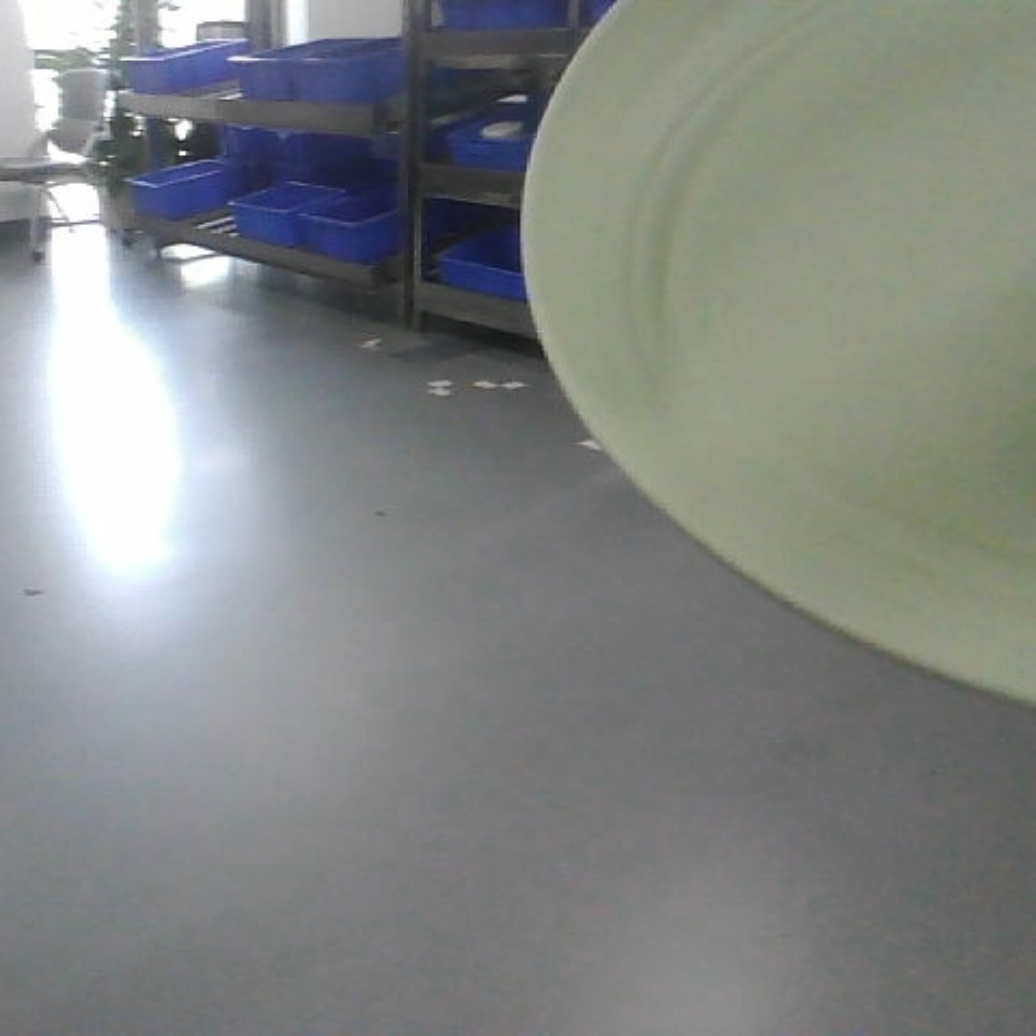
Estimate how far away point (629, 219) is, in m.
0.251
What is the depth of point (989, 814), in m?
1.394
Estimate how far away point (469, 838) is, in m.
1.392
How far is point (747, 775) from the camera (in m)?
1.503
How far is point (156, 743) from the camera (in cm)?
161.1
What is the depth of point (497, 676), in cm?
176.6
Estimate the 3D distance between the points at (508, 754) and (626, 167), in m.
1.376
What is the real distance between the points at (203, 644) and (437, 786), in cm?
54.9
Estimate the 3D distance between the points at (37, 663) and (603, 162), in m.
1.732
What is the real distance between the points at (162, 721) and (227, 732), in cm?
10.5
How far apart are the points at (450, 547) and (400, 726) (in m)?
0.668
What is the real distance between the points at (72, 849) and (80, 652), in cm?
49.1
